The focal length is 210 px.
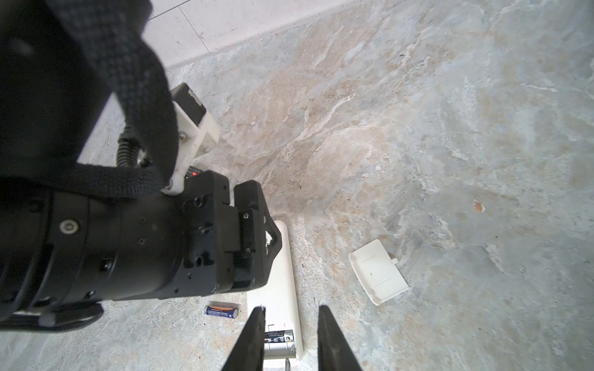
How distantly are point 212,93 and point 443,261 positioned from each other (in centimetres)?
41.4

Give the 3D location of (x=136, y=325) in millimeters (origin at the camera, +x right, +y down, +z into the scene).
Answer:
(-207, 163, 289)

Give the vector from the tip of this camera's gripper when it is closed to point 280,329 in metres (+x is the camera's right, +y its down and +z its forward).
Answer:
(-0.005, 0.076, 0.123)

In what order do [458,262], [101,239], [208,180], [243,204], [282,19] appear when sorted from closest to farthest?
[101,239], [208,180], [243,204], [458,262], [282,19]

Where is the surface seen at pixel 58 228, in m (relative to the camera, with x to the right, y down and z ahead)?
(-0.082, 0.009, 0.075)

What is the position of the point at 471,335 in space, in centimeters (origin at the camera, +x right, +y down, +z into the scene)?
(15.0, 10.2, 16.8)

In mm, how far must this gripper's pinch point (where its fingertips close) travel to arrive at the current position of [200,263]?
56

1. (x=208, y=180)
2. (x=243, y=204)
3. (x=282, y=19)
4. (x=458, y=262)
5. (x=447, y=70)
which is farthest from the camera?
(x=282, y=19)

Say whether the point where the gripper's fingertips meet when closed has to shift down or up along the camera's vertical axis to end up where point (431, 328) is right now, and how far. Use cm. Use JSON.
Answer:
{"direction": "down", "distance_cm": 5.3}

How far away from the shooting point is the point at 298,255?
238 millimetres

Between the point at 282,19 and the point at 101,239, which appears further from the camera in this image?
the point at 282,19

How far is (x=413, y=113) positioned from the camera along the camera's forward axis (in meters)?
0.238

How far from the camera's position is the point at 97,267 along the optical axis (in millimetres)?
87

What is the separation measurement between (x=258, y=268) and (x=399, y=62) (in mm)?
292

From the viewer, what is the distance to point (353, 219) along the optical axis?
22.8 centimetres

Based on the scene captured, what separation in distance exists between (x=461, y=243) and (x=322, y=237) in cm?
12.6

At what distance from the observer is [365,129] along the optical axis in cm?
25.3

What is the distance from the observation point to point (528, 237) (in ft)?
0.569

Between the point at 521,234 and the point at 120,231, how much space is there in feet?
0.934

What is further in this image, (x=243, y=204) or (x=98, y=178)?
(x=243, y=204)

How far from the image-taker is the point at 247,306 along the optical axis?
0.233 m

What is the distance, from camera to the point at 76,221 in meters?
0.080

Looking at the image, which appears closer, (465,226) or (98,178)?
(98,178)

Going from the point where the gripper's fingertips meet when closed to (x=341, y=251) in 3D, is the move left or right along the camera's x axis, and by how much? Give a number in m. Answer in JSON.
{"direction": "right", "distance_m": 0.059}

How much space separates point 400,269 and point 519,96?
199mm

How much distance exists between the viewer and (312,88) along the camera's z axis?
0.302m

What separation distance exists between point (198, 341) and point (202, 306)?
0.117 ft
